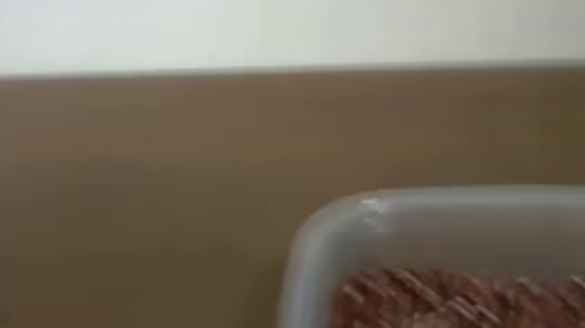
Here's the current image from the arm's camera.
**Question:** camera to the spot at pixel 219,265 distance pls
**Answer:** about 16.3 inches

**Question:** From where this photo was taken, how far away is the spot at pixel 281,99?
**Answer:** about 23.2 inches

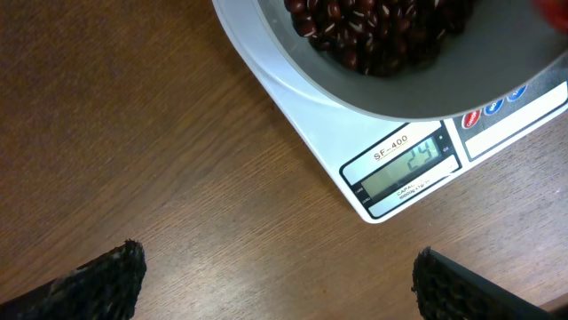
**Question:** camera to the spot at pixel 66,301 distance pls
**Answer:** about 2.4 inches

**Question:** From where this photo was taken, how far away is the spot at pixel 518,119?
**Answer:** about 7.0 inches

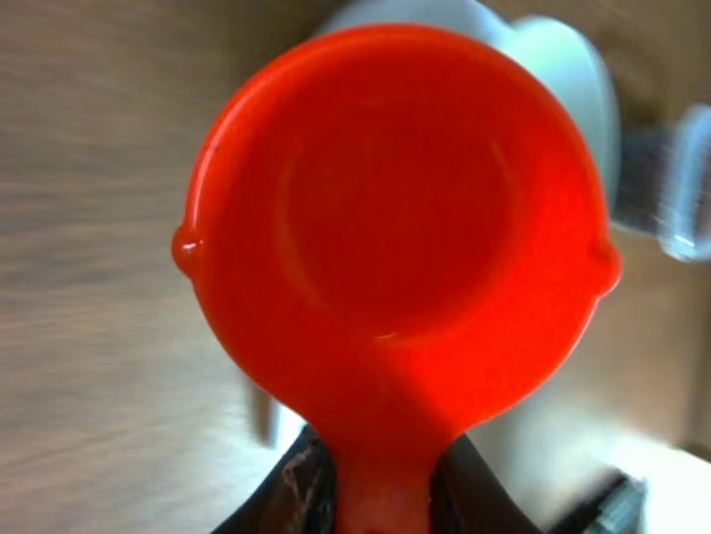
**Question:** camera to the spot at pixel 408,68 distance pls
**Answer:** about 3.1 inches

**Question:** From where this photo was taken, how far away is the spot at pixel 585,352?
**Answer:** about 17.5 inches

